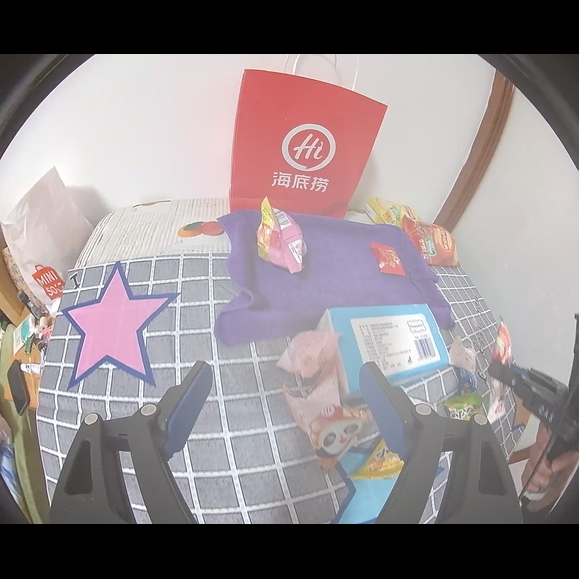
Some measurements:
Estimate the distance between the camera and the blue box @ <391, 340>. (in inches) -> 8.4
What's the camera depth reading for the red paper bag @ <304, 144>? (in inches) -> 10.7
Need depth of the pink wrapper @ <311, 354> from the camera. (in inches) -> 7.6
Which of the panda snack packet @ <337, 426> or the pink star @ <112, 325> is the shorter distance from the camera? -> panda snack packet
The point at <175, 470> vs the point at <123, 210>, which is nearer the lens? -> point at <175, 470>
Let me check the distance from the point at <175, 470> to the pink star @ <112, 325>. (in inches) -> 7.3
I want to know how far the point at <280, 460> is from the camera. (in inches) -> 6.9
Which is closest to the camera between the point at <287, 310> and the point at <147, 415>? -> point at <147, 415>
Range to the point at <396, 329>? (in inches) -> 8.7
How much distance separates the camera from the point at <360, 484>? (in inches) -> 6.5
